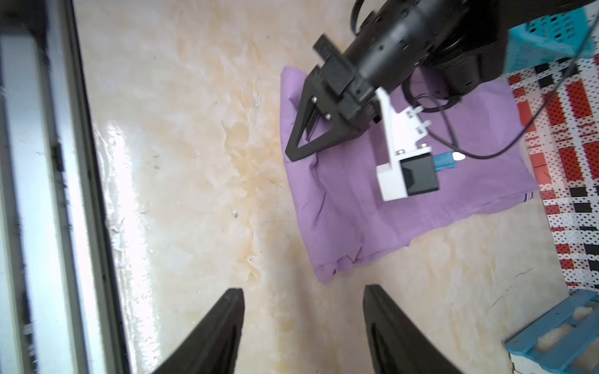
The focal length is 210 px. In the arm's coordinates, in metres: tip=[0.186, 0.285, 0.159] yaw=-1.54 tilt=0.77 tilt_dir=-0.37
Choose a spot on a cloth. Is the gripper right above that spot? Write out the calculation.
Cloth: pixel (354, 226)
Where the gripper would land: (251, 265)
Offset right in the picture: about 0.129 m
Offset up in the picture: about 0.043 m
Picture right, in the arm's axes = (cos(yaw), sin(yaw)) = (cos(-1.54), sin(-1.54)) = (0.031, -1.000)
Picture up, in the arm's axes = (-sin(yaw), cos(yaw)) = (1.000, 0.031)
Move = offset right * picture right + offset up * picture up = 0.129 * (0.031, -1.000) + 0.043 * (1.000, 0.031) = (0.047, -0.128) m
New position = tip + move = (0.186, 0.285) + (0.047, -0.128) = (0.233, 0.157) m
Length of the move = sqrt(0.047^2 + (-0.128)^2) = 0.136 m
Lined up (within 0.02 m)? 0.136 >= 0.02, so no
